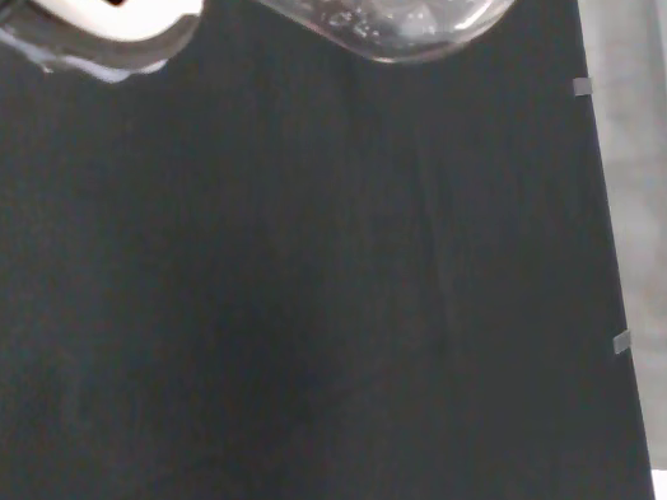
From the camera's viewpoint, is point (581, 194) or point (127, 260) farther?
point (581, 194)

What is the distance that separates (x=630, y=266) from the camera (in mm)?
1030

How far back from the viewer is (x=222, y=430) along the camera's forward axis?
41.2 cm

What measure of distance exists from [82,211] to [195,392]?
0.110m

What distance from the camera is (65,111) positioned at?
363 mm

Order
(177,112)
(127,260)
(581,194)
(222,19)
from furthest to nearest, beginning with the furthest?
(581,194), (222,19), (177,112), (127,260)

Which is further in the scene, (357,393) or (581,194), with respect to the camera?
(581,194)

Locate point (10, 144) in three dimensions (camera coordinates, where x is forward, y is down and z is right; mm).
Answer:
(342, -46, -141)

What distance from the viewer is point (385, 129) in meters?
0.543

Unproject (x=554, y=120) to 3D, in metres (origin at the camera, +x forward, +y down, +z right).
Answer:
(0.736, -0.121, 0.206)

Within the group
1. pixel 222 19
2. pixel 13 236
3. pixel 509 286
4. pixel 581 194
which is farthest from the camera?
pixel 581 194

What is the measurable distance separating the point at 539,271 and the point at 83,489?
1.497 ft

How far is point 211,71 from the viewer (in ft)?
1.415

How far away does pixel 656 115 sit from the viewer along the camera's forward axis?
0.973 metres

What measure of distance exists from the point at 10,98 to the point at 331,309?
0.737 feet

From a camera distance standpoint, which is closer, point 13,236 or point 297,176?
point 13,236

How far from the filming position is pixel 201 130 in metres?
0.422

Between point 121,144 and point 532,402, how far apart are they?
428 mm

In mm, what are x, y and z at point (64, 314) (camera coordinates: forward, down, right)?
(353, 30, -122)

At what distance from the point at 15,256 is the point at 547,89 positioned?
21.26 inches

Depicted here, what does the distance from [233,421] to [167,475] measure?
0.048 meters

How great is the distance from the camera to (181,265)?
403 mm

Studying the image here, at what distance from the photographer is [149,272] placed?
38.8 centimetres
